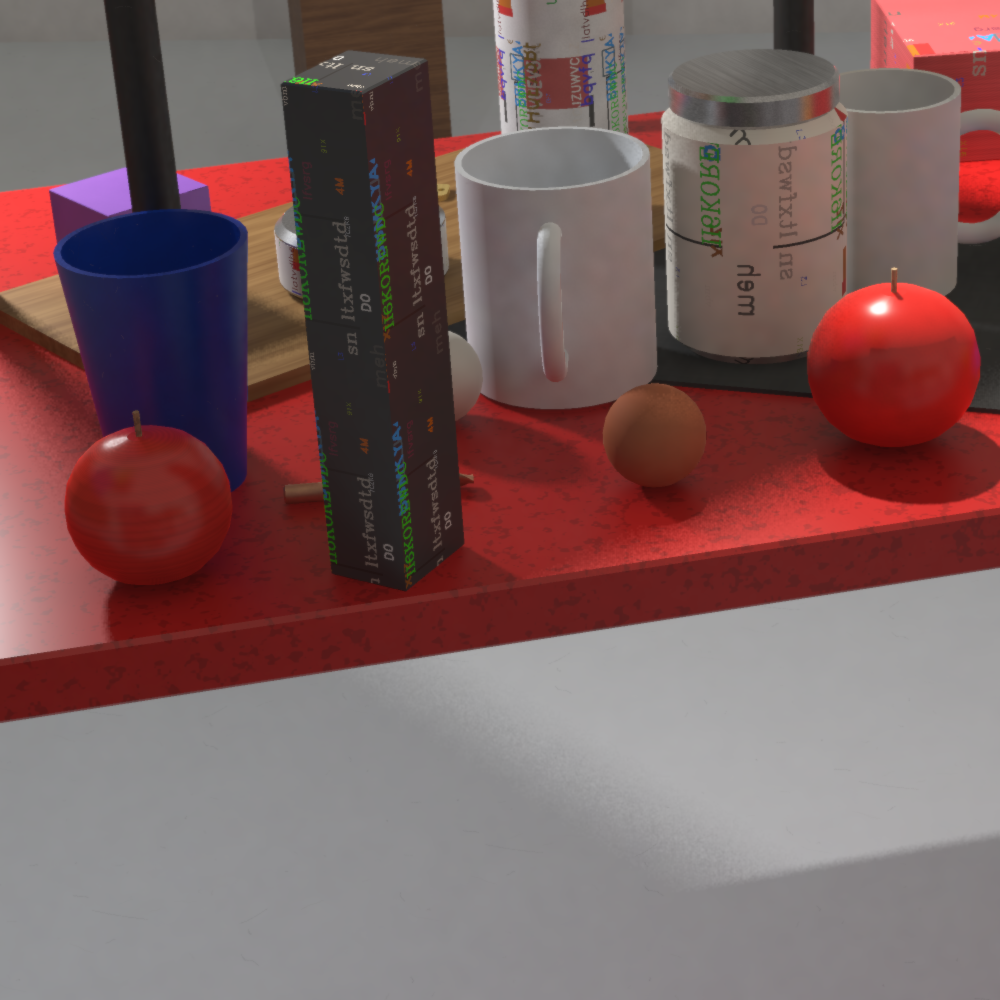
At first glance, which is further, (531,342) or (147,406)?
(531,342)

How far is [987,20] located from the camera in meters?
1.378

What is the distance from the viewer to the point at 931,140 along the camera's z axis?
3.724 ft

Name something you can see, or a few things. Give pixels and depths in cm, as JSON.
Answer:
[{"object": "ball", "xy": [654, 435], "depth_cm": 99.0}, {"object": "cup", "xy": [164, 323], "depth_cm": 98.0}]

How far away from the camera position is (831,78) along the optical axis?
1078 mm

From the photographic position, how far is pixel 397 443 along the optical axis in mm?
922

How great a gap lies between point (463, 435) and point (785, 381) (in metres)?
0.148

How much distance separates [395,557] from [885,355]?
0.220 meters

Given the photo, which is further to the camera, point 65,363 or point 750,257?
point 65,363

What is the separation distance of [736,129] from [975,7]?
1.291ft

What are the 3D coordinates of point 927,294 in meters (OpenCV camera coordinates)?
(0.178, -0.085, 1.016)

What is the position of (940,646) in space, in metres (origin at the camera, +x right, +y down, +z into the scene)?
(0.400, 0.133, 2.221)

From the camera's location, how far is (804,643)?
2241 millimetres

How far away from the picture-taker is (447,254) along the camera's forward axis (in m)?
1.218

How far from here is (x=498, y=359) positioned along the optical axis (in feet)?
3.570

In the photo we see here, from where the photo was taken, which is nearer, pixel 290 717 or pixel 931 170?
pixel 931 170

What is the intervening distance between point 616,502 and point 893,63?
1.601 ft

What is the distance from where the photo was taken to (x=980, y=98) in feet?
4.390
